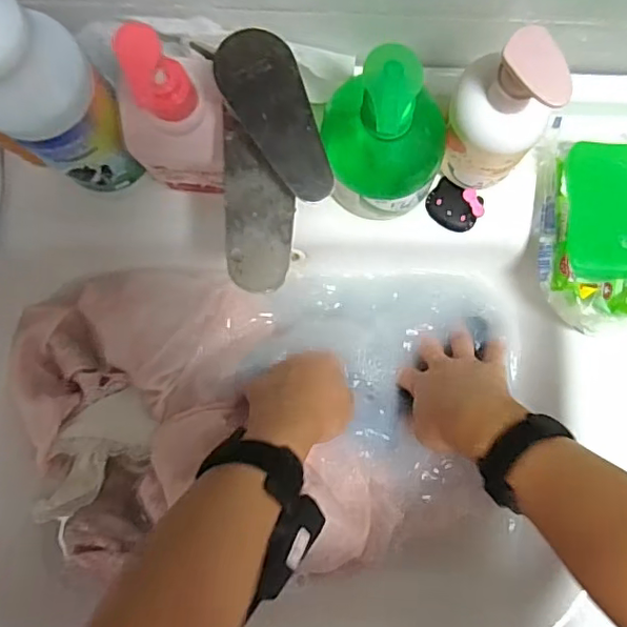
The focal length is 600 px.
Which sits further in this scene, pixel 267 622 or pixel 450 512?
pixel 450 512

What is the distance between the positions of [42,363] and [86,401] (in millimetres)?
46

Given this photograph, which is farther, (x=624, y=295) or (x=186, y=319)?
(x=186, y=319)

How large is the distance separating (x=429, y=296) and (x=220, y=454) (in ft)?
0.76

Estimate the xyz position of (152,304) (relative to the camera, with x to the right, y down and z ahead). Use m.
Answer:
(-0.125, -0.005, 0.516)

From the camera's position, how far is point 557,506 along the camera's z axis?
30.8cm

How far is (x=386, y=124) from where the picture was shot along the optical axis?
31.2cm

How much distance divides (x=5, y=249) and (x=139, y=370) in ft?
0.41

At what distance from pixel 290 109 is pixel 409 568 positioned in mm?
358

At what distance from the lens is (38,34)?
0.35 metres

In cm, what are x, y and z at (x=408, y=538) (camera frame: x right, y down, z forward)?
(8.1, 18.8, 48.2)

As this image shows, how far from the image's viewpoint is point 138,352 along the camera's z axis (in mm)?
507

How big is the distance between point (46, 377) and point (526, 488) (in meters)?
0.37

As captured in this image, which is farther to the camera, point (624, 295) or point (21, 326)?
point (21, 326)

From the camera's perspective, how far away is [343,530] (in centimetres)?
46.7

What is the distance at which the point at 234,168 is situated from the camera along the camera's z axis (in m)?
0.36

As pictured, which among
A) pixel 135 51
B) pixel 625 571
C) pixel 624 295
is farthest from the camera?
pixel 624 295

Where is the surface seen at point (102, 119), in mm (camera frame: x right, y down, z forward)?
(-120, -113, 390)

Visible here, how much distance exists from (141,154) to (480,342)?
0.29 m

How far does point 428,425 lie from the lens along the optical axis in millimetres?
434

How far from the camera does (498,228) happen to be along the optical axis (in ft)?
1.71

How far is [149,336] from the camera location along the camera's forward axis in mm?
510

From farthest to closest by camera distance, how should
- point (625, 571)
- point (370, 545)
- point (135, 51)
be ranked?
point (370, 545), point (135, 51), point (625, 571)
